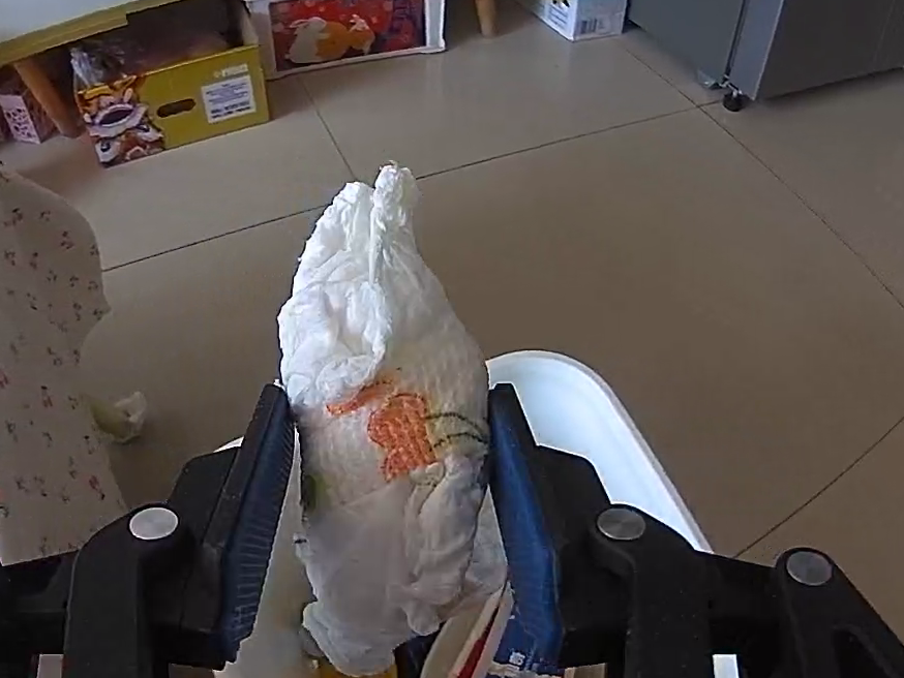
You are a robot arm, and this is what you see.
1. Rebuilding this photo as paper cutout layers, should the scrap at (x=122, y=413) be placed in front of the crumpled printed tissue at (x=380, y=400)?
no
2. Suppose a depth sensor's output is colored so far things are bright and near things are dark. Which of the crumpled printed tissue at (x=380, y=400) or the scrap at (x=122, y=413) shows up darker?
the crumpled printed tissue
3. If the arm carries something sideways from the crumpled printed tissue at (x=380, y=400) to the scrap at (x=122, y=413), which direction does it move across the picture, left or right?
left
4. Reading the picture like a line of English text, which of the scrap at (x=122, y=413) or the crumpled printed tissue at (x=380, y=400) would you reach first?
the scrap
